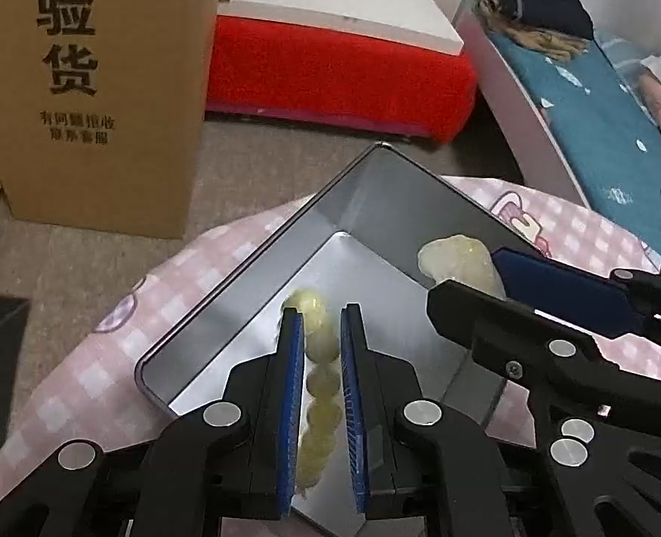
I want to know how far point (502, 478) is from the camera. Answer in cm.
That's 7.0 centimeters.
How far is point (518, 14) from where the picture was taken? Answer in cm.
It's roughly 108.8 centimeters from the lens.
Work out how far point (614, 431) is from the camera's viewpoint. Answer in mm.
Roughly 75 millimeters.
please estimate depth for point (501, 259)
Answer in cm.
Around 15.5 centimeters.
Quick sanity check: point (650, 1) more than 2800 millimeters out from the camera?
no
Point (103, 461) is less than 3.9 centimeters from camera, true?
no
